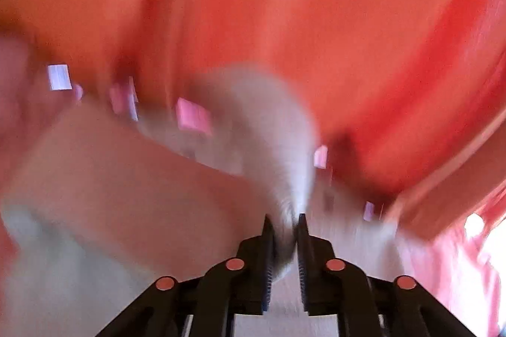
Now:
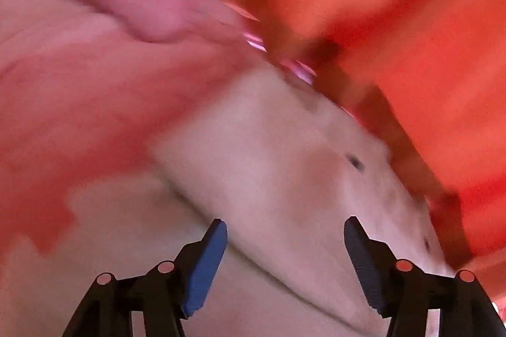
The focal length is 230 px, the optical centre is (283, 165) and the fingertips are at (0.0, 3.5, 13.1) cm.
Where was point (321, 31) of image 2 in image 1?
[113, 54]
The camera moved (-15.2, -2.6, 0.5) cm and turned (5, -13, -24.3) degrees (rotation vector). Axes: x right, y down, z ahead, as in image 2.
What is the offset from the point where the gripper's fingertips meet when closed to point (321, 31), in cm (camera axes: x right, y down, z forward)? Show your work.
In image 1: (113, 54)
Lens distortion: too large to triangulate
Depth ≈ 25.5 cm
Right of the camera ≈ 4.8 cm
Down from the camera ≈ -17.1 cm
From the fingertips = (right, down, depth) − fingertips = (4.8, -17.1, 25.5) − (0.0, 3.5, 13.1) = (4.8, -20.6, 12.4) cm
Is that point where the fingertips would close? no
